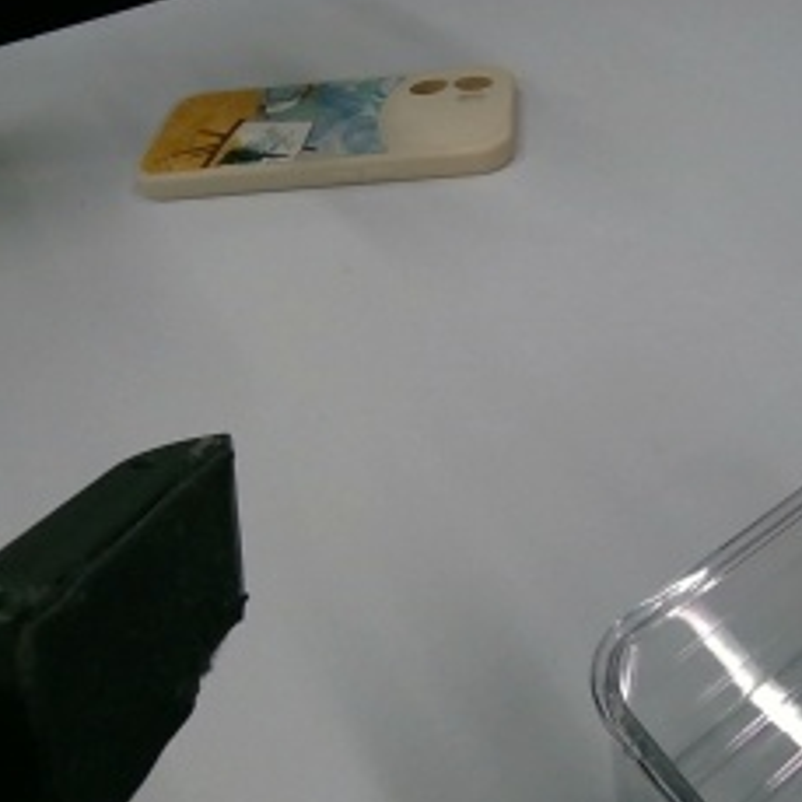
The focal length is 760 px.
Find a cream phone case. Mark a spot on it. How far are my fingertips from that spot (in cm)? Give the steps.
Where the fingertips would meet: at (573, 450), depth: about 11.2 cm
Cream phone case: at (383, 127), depth: about 33.6 cm
Forward = object depth - fingertip depth = 33.6 - 11.2 = 22.4 cm
Right of the fingertips: about -6.6 cm
Down from the fingertips: about -12.9 cm
Straight-line distance = sqrt(forward^2 + right^2 + down^2) = sqrt(22.4^2 + (-6.6)^2 + (-12.9)^2) = 26.7 cm
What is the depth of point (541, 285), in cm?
26.7
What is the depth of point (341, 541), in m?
0.208
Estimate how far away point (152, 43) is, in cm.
45.6
